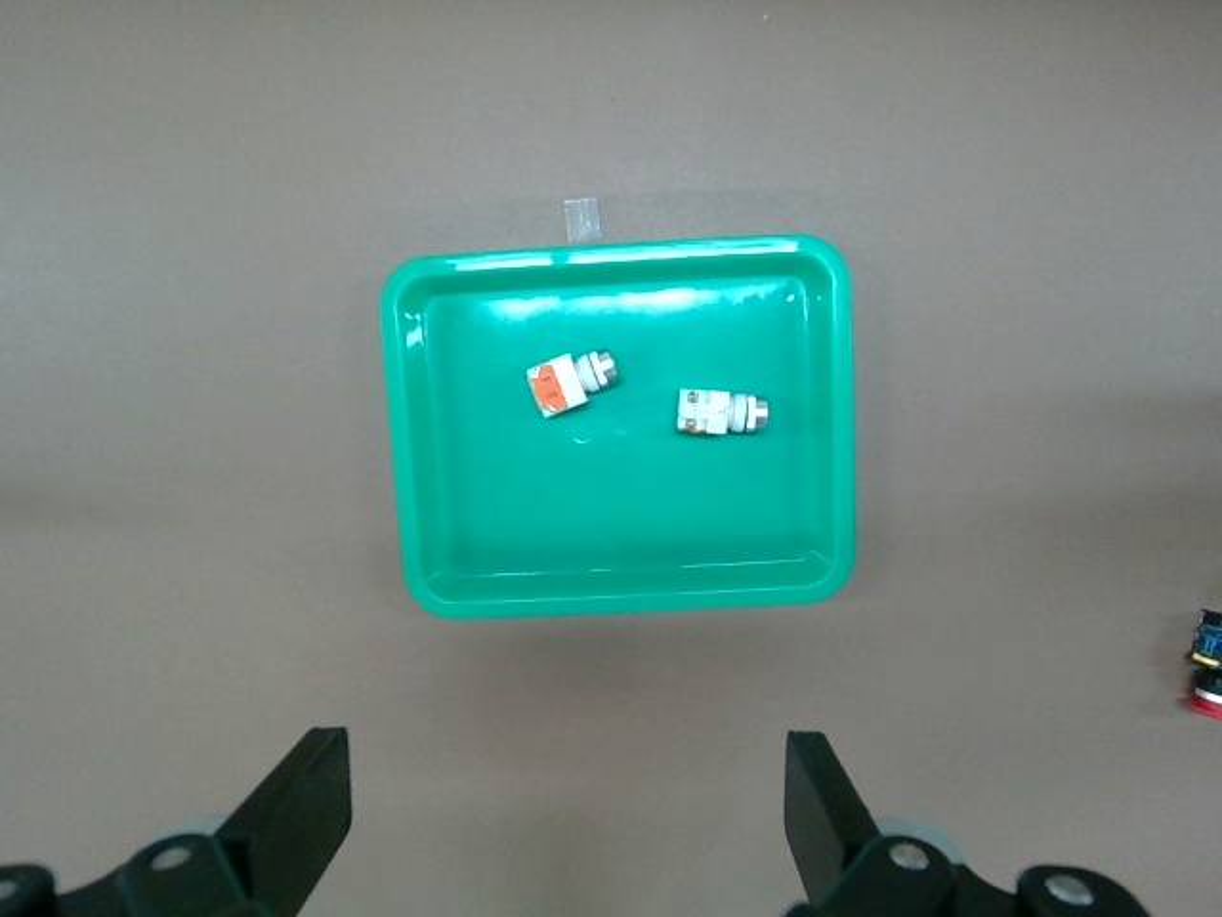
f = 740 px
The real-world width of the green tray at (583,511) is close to 32.7 centimeters.
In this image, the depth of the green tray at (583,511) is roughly 56.4 centimeters.
